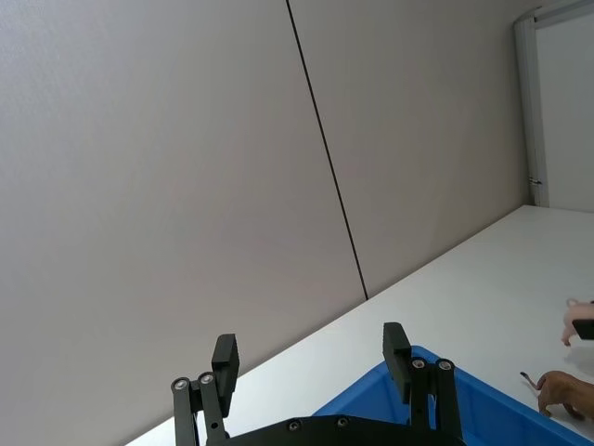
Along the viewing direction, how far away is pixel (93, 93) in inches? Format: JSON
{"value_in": 15}
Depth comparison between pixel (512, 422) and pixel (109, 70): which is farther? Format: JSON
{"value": "pixel (109, 70)"}
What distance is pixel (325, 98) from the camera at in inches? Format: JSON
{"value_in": 20}
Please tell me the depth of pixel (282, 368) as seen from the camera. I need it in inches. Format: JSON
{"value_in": 20}
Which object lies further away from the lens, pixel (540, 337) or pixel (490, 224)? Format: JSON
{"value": "pixel (490, 224)"}
